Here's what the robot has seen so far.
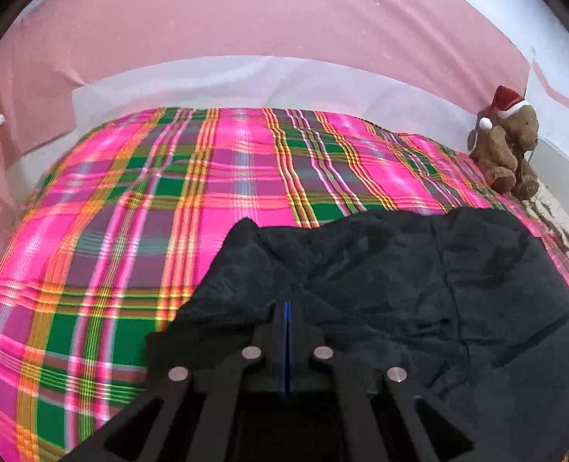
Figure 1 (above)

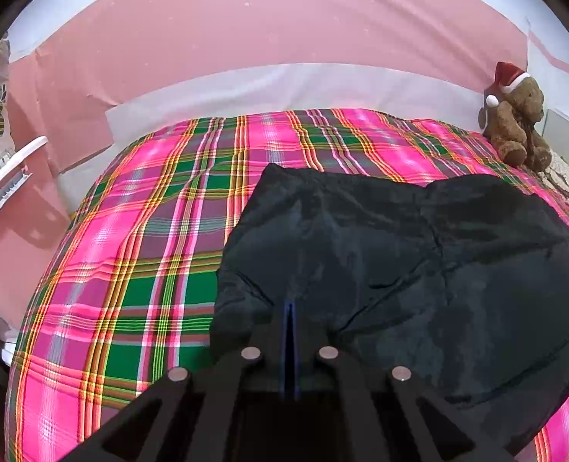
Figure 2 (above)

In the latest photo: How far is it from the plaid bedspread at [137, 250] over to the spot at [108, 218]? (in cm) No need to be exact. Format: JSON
{"value_cm": 12}

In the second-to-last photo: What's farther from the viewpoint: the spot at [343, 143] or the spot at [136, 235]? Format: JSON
{"value": "spot at [343, 143]"}

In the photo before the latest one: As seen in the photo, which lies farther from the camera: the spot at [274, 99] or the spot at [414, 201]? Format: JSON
{"value": "spot at [274, 99]"}

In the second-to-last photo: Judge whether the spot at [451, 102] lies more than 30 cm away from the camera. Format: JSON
{"value": true}

